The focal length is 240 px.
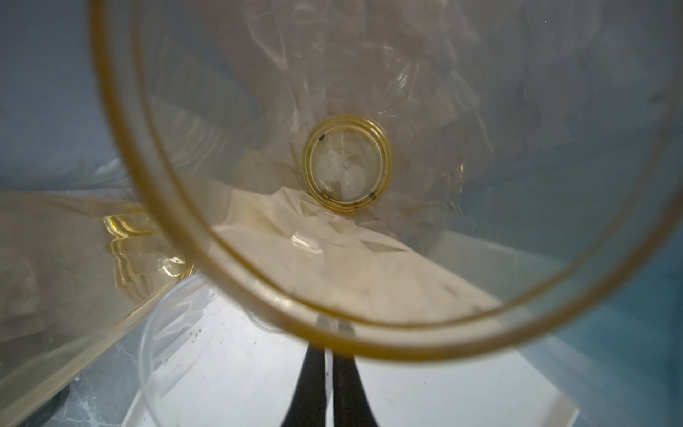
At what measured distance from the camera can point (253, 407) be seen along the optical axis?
6.67 inches

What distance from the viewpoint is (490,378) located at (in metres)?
0.174

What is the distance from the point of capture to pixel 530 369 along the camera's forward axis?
0.173 m

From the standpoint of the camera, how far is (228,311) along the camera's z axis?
0.170 m

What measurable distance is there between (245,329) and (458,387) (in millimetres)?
158

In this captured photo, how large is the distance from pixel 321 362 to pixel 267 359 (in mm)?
118

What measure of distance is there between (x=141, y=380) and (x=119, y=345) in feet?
0.092

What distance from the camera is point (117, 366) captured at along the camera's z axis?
0.560 feet

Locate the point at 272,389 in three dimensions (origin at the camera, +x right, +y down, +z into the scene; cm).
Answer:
(-4.3, 12.1, 17.0)

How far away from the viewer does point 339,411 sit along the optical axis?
2.38 inches

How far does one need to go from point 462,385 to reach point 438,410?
0.080 feet

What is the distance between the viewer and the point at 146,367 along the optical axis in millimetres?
171

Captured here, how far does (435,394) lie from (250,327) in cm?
14.1

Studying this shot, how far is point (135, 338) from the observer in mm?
172

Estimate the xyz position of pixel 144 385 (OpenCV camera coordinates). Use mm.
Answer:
(-134, 119, 170)

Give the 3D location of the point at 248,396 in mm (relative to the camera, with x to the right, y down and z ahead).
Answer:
(-60, 126, 170)

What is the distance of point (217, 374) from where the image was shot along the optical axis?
17.0cm

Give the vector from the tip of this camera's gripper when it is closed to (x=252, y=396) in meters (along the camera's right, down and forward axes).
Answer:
(-0.056, 0.076, 0.075)

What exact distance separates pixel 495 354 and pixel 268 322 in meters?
0.164
